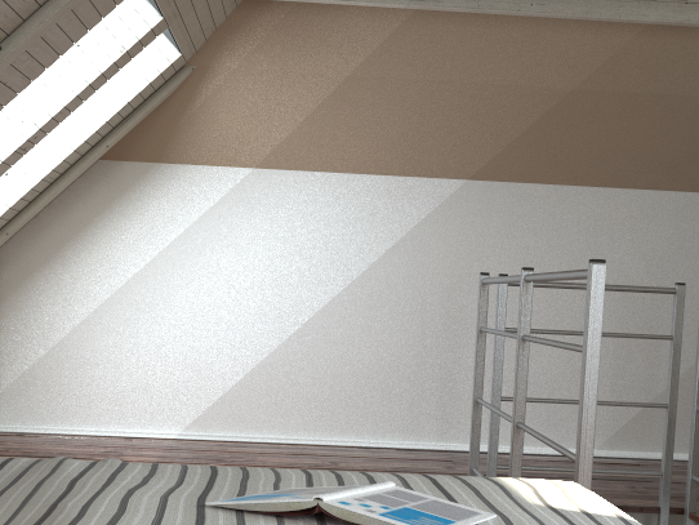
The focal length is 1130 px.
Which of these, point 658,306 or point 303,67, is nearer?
point 303,67

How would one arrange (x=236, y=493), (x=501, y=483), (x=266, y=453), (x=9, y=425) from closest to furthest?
(x=236, y=493), (x=501, y=483), (x=266, y=453), (x=9, y=425)

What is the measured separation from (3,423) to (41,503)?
170 inches

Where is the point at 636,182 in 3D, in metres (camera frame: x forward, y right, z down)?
(5.48, 1.37, -0.37)

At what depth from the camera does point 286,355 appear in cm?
540

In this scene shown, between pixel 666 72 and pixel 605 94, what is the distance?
28 cm

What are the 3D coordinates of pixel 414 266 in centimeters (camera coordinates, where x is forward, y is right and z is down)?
(544, 31, 2)

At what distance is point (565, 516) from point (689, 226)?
14.3 ft

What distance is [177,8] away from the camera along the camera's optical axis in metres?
4.35

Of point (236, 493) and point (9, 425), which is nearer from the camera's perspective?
point (236, 493)

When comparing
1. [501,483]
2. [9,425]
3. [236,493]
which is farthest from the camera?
[9,425]

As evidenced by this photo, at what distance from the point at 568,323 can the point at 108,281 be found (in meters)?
2.20

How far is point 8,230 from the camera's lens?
5.08 meters

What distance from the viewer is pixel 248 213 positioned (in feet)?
17.8

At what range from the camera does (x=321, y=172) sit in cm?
544

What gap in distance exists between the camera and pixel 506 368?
17.9ft

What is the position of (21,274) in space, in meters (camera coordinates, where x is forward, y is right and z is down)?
(5.37, -1.54, 0.06)

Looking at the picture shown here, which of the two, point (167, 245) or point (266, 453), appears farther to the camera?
point (167, 245)

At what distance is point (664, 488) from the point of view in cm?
408

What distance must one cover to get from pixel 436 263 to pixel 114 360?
1599 millimetres

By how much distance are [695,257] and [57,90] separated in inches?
121

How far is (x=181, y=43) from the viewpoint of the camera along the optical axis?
4.78 m

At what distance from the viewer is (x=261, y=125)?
17.4ft
